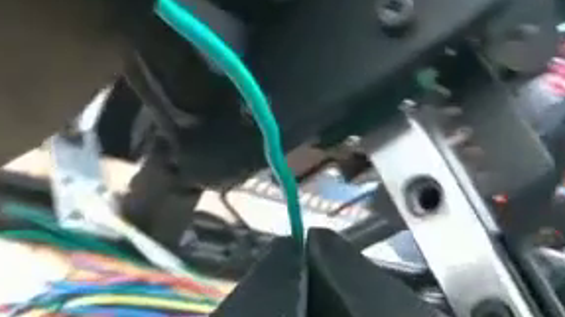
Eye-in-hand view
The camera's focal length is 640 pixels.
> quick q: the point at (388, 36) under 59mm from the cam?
no
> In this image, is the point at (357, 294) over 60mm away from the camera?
yes
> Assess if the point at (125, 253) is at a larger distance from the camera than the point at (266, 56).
yes
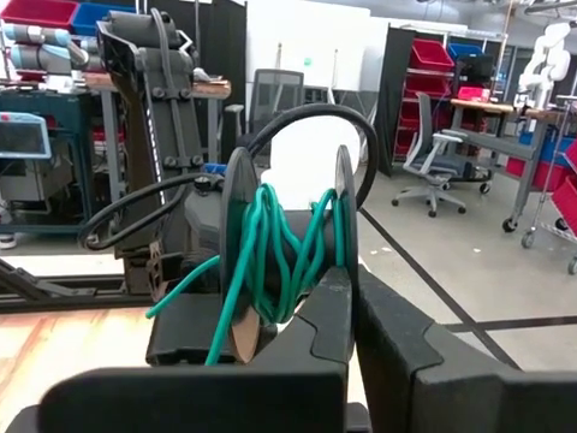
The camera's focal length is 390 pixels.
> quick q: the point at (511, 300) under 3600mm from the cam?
yes
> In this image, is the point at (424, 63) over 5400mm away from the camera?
no
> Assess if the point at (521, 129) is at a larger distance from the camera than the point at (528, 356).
yes
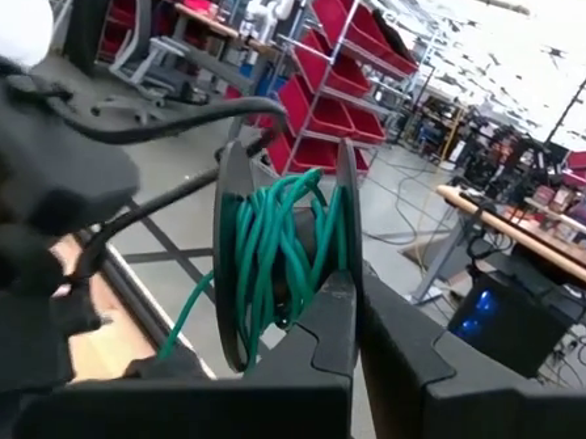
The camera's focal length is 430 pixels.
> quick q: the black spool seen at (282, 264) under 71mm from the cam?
no
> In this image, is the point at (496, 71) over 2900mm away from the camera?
yes
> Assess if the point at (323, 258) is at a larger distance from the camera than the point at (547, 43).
no
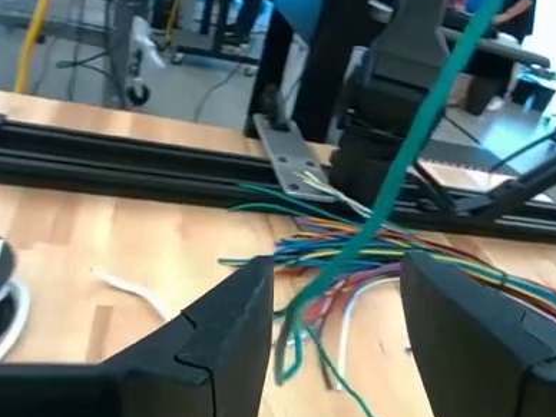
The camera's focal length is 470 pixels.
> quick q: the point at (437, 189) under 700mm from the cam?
yes
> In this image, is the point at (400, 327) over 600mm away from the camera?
no
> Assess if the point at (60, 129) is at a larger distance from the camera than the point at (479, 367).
yes
